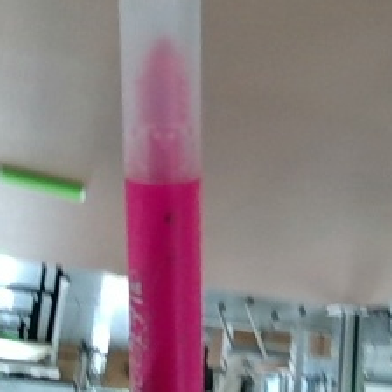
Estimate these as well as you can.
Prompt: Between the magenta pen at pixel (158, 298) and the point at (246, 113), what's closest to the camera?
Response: The magenta pen at pixel (158, 298).

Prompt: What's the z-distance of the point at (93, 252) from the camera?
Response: 112.2 centimetres.

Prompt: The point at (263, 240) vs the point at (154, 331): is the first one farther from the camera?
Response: Yes.

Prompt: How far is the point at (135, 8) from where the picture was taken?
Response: 13.1 centimetres.

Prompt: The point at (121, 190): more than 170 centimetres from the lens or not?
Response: No.

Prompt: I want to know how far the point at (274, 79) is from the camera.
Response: 52.1 centimetres.

